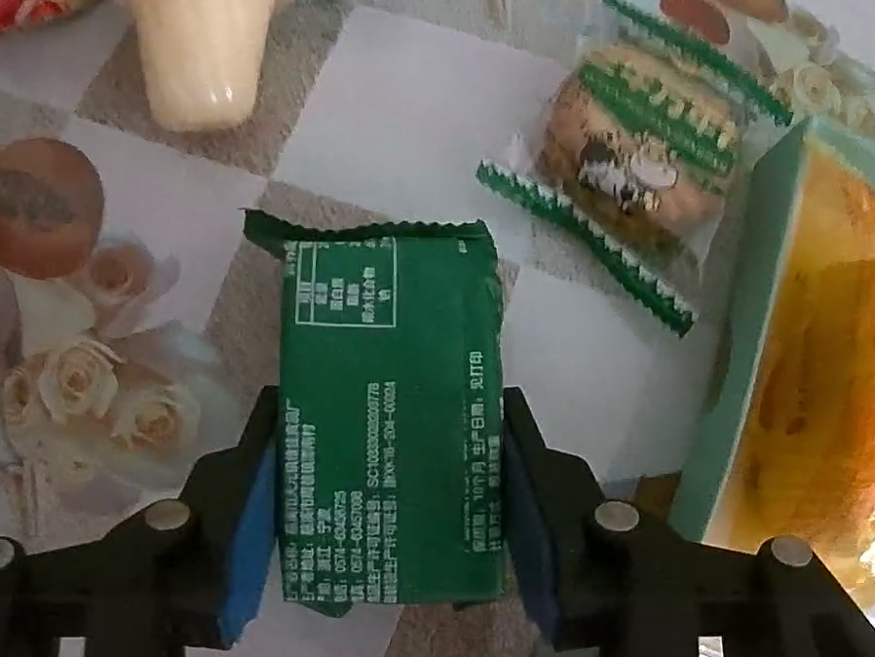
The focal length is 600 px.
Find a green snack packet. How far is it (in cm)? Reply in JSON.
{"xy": [393, 415], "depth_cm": 10.0}
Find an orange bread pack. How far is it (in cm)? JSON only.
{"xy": [851, 396], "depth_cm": 9.5}
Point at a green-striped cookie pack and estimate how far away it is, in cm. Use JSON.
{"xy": [646, 142], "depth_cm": 13.1}
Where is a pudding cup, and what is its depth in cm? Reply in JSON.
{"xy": [203, 46], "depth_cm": 13.1}
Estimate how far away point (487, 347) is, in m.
0.105
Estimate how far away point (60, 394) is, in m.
0.131
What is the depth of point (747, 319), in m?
0.118
